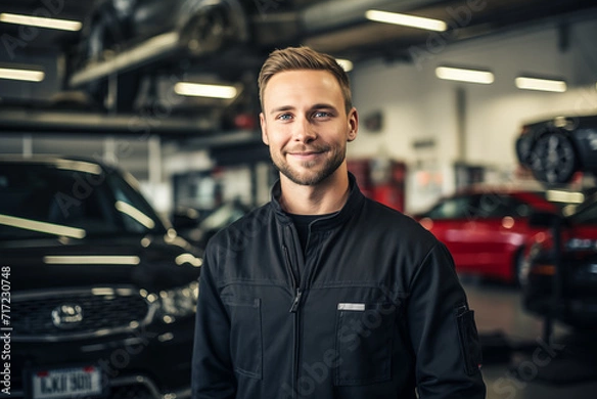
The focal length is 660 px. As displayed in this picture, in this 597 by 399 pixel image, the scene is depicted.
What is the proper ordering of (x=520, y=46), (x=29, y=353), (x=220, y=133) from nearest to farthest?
(x=29, y=353)
(x=220, y=133)
(x=520, y=46)

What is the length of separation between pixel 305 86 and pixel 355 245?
39cm

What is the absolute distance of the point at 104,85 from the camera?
990cm

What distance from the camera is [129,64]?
877 centimetres

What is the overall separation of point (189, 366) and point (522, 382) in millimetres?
2558

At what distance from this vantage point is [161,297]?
2.85m

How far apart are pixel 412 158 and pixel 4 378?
52.2ft

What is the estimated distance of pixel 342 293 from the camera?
1519 millimetres

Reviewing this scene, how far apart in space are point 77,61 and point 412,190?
9.45m

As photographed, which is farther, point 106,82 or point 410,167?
point 410,167

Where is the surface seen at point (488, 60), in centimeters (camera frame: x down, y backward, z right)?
(-328, -1565, 449)

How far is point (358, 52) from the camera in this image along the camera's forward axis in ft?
33.4

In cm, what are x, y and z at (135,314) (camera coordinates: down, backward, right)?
(48, -278, -69)

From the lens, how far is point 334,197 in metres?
1.64

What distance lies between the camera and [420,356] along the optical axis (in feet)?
4.89

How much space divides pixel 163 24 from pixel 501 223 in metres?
5.08

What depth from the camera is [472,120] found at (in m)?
16.2

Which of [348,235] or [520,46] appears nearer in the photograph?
[348,235]

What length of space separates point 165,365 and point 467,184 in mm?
13690

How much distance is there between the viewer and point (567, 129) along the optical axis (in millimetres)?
4933

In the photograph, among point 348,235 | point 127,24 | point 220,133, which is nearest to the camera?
point 348,235

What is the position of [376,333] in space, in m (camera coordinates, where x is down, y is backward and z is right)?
(0.30, -1.50, 0.18)

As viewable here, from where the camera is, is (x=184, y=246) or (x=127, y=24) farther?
(x=127, y=24)
